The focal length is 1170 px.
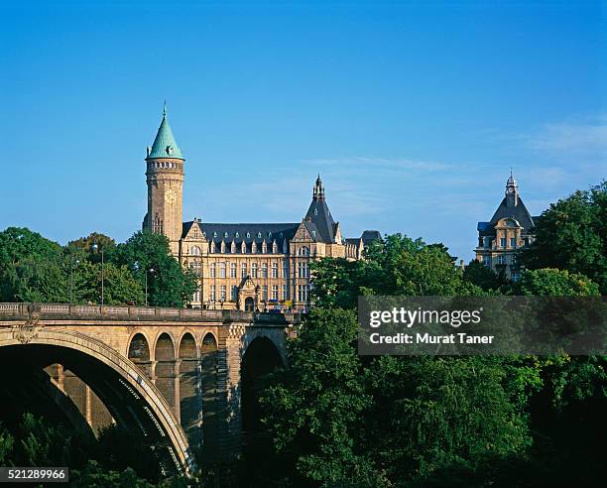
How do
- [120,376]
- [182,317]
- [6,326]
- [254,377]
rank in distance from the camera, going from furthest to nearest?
[254,377], [182,317], [120,376], [6,326]

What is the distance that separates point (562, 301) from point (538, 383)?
509 cm

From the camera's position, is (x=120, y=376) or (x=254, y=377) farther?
(x=254, y=377)

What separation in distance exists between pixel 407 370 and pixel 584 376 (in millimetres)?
12306

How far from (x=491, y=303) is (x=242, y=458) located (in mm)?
14514

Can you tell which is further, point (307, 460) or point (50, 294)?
point (50, 294)

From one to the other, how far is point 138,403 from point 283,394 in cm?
644

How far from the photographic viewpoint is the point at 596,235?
74625 mm

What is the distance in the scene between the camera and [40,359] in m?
46.6

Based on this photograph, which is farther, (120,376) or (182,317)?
(182,317)

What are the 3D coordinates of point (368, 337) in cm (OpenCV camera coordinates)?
(307, 444, 5528)

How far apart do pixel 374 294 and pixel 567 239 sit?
18379mm

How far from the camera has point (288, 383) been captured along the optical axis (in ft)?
174

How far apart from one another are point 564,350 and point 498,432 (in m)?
10.3

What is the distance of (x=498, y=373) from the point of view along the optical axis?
52938mm

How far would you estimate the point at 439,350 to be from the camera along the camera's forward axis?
54125 millimetres

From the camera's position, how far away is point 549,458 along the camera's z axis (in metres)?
47.9

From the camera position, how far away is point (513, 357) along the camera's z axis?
189 ft

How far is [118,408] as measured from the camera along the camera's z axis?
165 feet

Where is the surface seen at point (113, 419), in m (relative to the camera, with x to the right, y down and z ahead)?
(-8.36, 7.70, 51.41)

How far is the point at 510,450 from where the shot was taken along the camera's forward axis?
50000 mm

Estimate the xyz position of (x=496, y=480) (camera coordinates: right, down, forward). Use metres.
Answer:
(7.20, 8.83, 43.59)

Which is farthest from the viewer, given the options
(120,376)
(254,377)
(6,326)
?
(254,377)
